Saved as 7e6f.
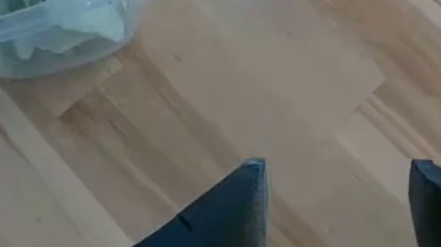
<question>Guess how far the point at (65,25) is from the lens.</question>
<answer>18.7 centimeters</answer>
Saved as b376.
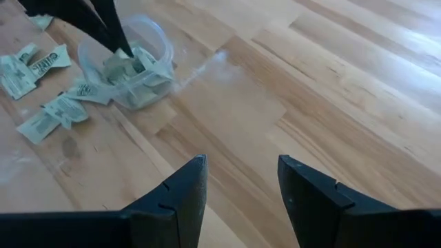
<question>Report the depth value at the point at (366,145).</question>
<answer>21.7 centimeters</answer>
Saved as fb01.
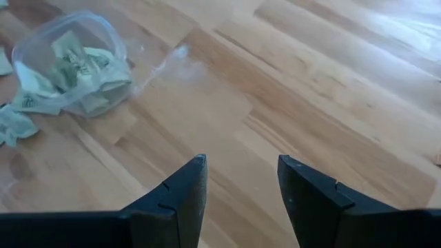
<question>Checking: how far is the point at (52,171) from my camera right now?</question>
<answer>21.6 centimeters</answer>
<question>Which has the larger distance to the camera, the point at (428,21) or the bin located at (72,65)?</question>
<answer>the point at (428,21)</answer>
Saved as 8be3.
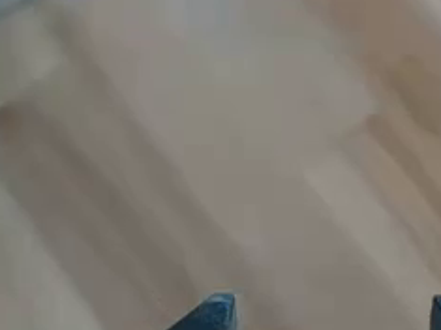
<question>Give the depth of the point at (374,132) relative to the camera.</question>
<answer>21.9 centimeters</answer>
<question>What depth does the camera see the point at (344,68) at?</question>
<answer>22.7 centimeters</answer>
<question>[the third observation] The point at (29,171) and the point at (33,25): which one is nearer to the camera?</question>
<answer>the point at (29,171)</answer>
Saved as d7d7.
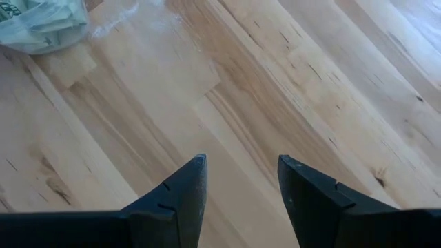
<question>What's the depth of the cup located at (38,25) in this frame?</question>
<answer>18.2 centimeters</answer>
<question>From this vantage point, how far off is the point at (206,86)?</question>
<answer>21.1 centimeters</answer>
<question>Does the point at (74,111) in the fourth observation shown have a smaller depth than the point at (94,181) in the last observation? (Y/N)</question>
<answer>N</answer>
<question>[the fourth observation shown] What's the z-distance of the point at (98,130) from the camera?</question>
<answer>23.0 centimeters</answer>
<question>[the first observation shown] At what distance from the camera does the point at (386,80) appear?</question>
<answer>19.6 centimeters</answer>
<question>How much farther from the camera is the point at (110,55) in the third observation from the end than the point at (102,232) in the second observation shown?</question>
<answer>18.9 centimeters</answer>
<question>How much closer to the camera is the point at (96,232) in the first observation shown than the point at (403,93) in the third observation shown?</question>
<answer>3.1 centimeters</answer>
